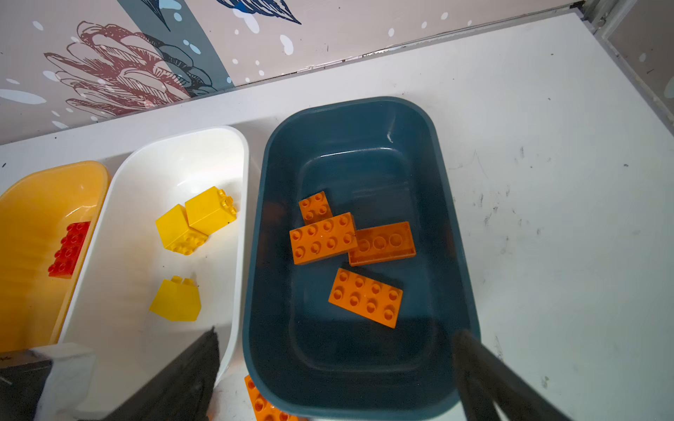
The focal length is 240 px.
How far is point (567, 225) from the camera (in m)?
0.223
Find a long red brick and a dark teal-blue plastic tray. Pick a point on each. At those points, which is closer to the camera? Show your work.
Long red brick: at (70, 249), depth ~ 28.5 cm
Dark teal-blue plastic tray: at (447, 205), depth ~ 18.3 cm
Comparison: 18.3 < 28.5
Answer: dark teal-blue plastic tray
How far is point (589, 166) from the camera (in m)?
0.239
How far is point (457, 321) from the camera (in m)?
0.171
